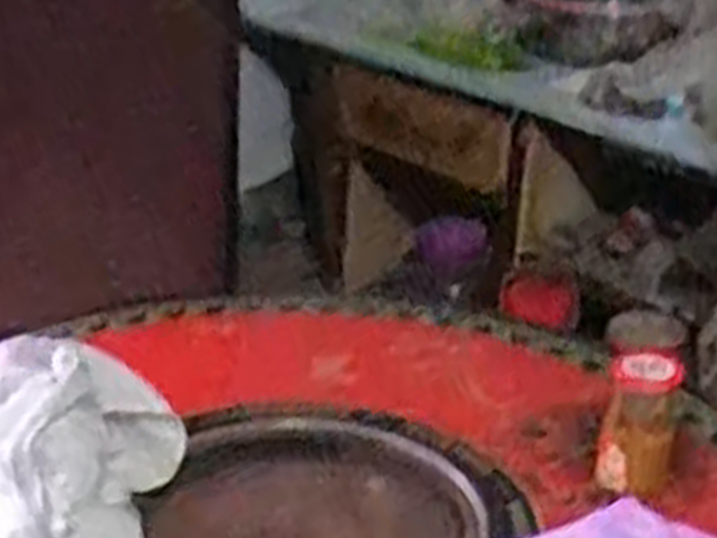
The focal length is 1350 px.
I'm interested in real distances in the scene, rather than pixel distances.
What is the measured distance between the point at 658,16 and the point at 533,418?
2.549 feet

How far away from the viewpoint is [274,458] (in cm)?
113.4

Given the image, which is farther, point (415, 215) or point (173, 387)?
point (415, 215)

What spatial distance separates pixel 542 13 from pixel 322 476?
0.923m

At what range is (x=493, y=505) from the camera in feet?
3.568

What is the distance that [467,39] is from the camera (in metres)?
1.878

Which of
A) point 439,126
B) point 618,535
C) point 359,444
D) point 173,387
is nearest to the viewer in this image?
point 618,535

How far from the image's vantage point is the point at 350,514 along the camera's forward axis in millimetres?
1097

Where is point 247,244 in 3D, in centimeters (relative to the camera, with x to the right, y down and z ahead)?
(-19.5, -4.3, 237.9)

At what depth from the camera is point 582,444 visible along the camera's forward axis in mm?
1150

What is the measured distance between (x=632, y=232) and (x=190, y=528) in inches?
36.89

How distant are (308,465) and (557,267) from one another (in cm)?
85.1

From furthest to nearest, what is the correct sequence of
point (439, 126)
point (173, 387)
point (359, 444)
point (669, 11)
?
point (439, 126), point (669, 11), point (173, 387), point (359, 444)

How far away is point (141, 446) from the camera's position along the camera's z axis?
3.422 feet

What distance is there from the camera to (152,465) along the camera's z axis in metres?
1.046

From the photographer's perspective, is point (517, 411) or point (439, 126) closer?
point (517, 411)

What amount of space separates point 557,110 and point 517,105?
0.086 metres

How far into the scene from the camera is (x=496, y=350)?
126.9 cm

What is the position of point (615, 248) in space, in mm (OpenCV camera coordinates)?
(348, -28, 1854)

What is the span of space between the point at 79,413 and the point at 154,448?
76 millimetres

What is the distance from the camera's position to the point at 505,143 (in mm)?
1890

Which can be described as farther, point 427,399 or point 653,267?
point 653,267

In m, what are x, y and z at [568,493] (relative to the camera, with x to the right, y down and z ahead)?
(0.172, 0.185, 1.108)
